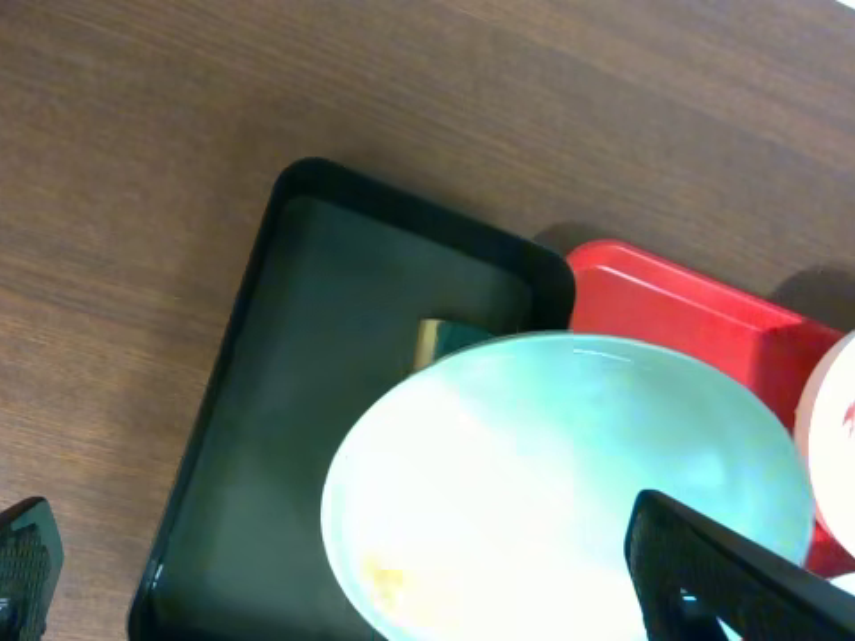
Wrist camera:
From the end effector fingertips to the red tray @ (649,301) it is 37 cm.
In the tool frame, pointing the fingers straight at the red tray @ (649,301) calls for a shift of 21 cm to the right and 9 cm down.
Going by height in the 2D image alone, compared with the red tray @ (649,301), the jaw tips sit lower.
